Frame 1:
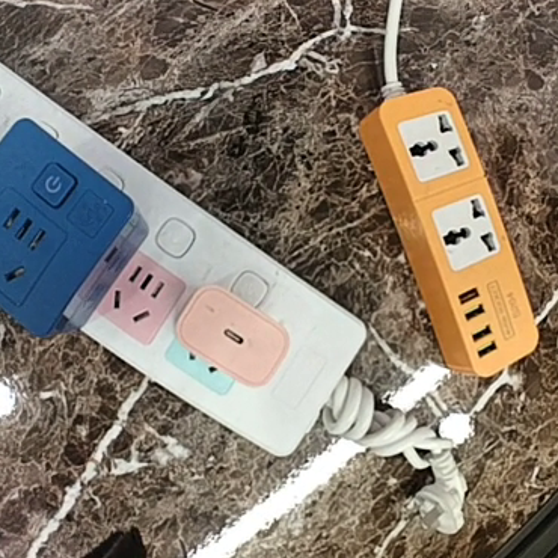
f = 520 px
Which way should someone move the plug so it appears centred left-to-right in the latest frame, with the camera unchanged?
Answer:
left
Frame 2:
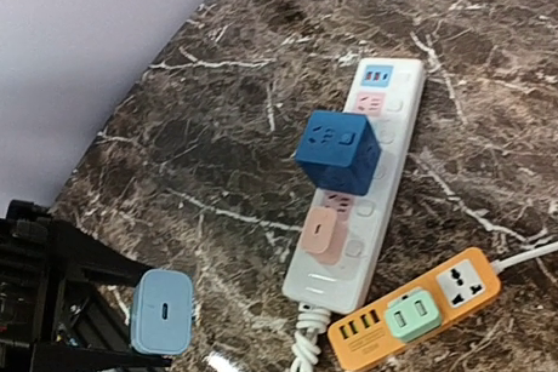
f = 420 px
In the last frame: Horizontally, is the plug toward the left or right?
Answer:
right
